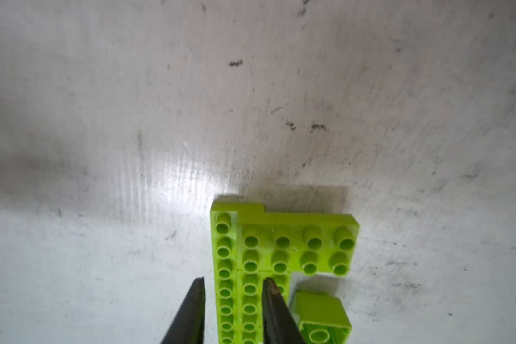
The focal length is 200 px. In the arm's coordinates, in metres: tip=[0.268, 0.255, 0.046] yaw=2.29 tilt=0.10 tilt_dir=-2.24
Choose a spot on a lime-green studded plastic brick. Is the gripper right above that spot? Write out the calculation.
Lime-green studded plastic brick: pixel (264, 244)
Going straight down, the gripper lands at: (236, 260)
Offset right in the image ≈ 0.015 m
Offset up in the image ≈ 0.011 m
Image right, in the arm's axes = (cos(yaw), sin(yaw)) = (cos(2.29), sin(2.29)) = (-0.659, 0.752)
Image up, in the arm's axes = (-sin(yaw), cos(yaw)) = (-0.752, -0.659)
Move = offset right × image right + offset up × image up = 0.015 × (-0.659, 0.752) + 0.011 × (-0.752, -0.659) = (-0.018, 0.004) m
Target = tip + move = (0.268, 0.255) + (-0.018, 0.004) = (0.250, 0.259) m
Distance to move = √((-0.018)² + 0.004²) = 0.018 m
Lined up (within 0.02 m)? 0.018 < 0.02, so yes
